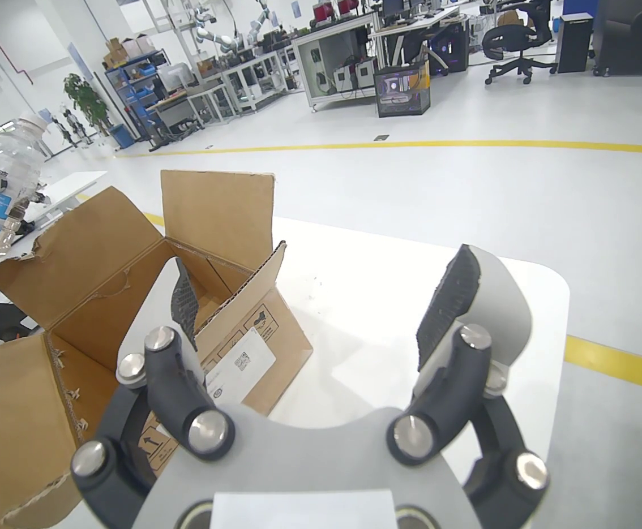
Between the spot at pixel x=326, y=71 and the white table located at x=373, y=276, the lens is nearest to the white table located at x=373, y=276.
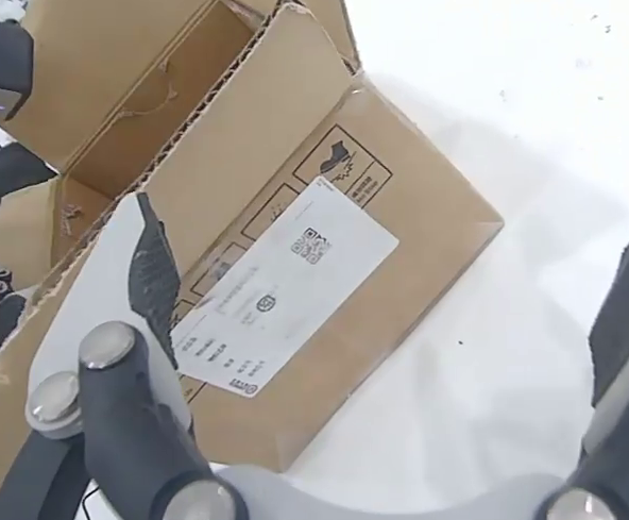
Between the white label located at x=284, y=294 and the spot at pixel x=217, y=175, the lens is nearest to the spot at pixel x=217, y=175.
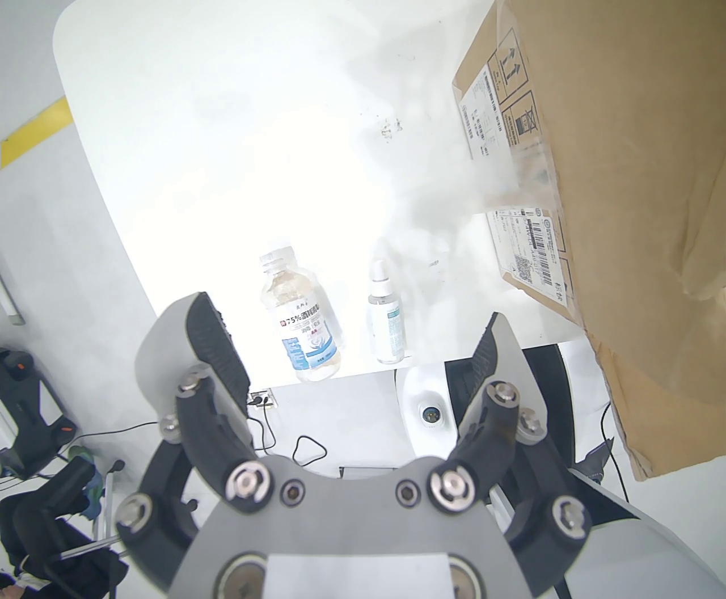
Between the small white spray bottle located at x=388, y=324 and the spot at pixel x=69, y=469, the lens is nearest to the small white spray bottle located at x=388, y=324.
